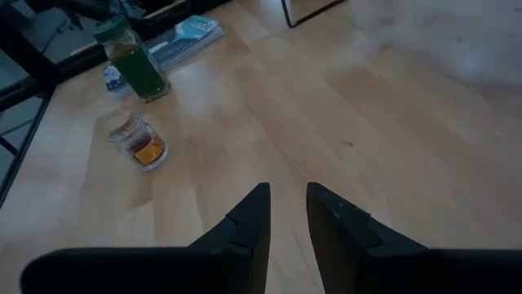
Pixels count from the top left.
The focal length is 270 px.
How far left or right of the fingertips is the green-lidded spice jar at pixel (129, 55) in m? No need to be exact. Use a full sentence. The lateral offset of the green-lidded spice jar at pixel (129, 55) from the gripper fingertips is 0.18 m to the left.
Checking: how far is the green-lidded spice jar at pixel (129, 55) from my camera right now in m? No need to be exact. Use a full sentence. The green-lidded spice jar at pixel (129, 55) has a depth from the camera of 0.34 m.
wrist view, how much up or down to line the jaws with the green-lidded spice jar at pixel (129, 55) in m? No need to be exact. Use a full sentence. Seen from the wrist camera, the green-lidded spice jar at pixel (129, 55) sits off the gripper axis vertically, at 0.05 m up.
